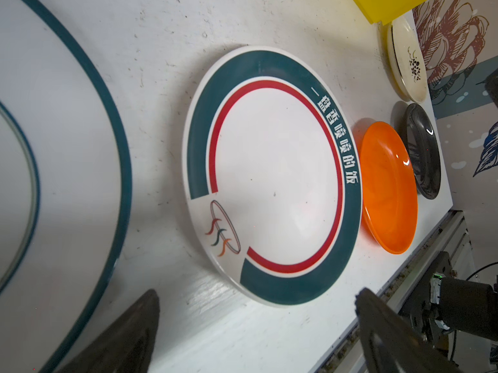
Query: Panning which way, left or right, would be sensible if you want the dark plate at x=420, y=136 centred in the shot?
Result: right
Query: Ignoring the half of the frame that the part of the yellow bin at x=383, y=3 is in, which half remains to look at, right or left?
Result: left
